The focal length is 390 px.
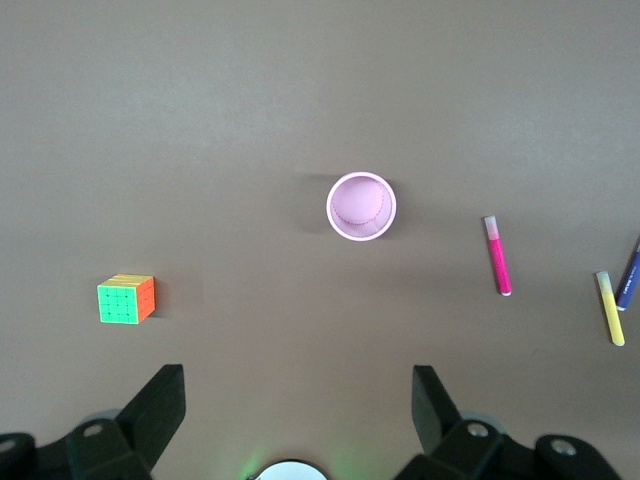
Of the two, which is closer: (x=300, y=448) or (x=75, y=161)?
(x=75, y=161)

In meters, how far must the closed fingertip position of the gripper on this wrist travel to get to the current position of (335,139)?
0.47

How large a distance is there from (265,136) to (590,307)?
1.917 ft

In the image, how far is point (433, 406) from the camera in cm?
12.0

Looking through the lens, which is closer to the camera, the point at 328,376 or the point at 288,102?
the point at 288,102

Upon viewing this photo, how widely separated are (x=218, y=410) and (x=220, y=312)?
188mm

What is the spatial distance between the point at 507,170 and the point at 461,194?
7.5 centimetres

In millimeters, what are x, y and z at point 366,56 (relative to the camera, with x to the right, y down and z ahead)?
(62, -268, 551)

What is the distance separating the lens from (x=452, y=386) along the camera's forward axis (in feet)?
2.17

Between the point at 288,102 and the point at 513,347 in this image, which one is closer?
the point at 288,102

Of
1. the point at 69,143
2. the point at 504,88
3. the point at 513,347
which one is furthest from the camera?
the point at 513,347

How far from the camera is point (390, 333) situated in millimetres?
643

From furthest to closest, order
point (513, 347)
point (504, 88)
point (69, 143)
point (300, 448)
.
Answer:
point (300, 448)
point (513, 347)
point (69, 143)
point (504, 88)

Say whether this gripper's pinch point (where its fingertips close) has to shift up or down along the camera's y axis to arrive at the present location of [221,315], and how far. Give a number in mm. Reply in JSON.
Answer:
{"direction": "down", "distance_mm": 57}

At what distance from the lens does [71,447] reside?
3.95 inches

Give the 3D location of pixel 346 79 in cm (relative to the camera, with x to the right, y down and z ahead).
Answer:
(3.4, -23.8, 55.9)

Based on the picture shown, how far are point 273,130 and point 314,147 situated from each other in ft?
0.22

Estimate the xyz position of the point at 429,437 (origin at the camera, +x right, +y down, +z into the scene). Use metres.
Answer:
(0.035, 0.064, 0.128)

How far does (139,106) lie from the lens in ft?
1.89

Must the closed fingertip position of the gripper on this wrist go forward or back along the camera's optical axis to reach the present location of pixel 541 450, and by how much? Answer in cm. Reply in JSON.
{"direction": "back", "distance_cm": 6.9}

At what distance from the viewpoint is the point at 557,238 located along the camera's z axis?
1.966 feet

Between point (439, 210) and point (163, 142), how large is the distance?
43.5 cm

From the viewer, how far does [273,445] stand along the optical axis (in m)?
0.70

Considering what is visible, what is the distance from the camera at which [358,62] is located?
0.55 metres

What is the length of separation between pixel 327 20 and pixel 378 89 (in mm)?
119

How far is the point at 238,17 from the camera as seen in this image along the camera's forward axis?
1.791 ft

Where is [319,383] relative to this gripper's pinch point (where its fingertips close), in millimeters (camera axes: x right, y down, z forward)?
(4, 178, 504)
